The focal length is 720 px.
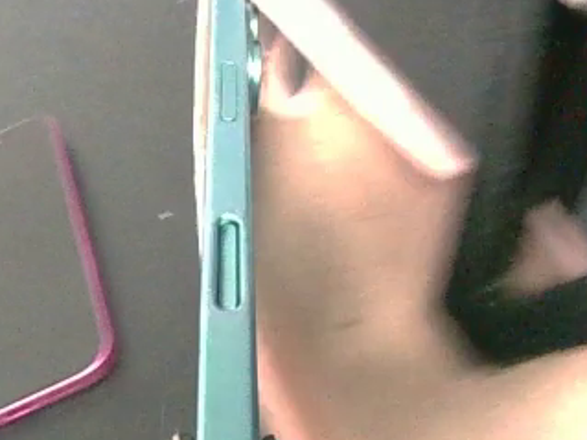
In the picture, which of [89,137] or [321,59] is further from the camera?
[89,137]

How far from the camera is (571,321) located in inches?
4.17

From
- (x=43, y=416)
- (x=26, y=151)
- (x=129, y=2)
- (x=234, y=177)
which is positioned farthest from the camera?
(x=129, y=2)

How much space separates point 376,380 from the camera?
137 mm

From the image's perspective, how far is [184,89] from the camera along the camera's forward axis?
1.083 ft

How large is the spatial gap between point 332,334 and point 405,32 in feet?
0.69

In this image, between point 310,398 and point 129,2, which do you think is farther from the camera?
point 129,2

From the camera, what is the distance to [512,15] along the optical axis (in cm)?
9.7

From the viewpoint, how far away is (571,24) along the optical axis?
0.10 meters

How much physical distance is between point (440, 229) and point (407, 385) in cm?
2.9

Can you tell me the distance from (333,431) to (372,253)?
35 millimetres

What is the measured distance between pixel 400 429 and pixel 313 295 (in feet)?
0.10

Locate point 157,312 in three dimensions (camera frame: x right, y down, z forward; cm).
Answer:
(-4.7, 3.2, 24.6)

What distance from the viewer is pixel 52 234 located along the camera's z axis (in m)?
0.27

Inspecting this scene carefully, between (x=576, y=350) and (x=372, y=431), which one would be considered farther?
(x=372, y=431)

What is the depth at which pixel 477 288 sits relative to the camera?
0.395 feet

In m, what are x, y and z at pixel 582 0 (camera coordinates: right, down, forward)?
(0.034, -0.026, 0.089)

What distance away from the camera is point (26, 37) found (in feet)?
1.30

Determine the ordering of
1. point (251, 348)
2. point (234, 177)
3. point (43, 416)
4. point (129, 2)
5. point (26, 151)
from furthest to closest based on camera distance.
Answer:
1. point (129, 2)
2. point (26, 151)
3. point (43, 416)
4. point (234, 177)
5. point (251, 348)

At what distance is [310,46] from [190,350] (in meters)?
0.12

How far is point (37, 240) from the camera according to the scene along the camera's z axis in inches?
10.66

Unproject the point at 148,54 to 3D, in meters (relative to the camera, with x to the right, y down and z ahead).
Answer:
(-0.072, -0.082, 0.355)

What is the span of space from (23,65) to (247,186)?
305 millimetres
